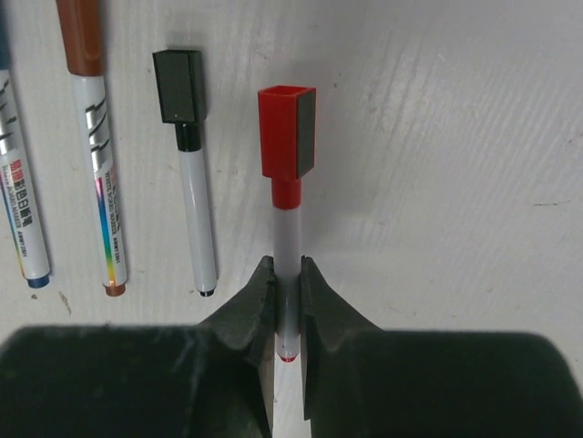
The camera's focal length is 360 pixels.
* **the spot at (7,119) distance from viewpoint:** 5.1 inches
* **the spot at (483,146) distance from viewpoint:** 5.1 inches
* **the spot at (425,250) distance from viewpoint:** 6.1 inches
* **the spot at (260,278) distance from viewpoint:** 4.4 inches
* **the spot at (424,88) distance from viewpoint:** 4.8 inches
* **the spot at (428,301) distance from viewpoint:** 6.6 inches
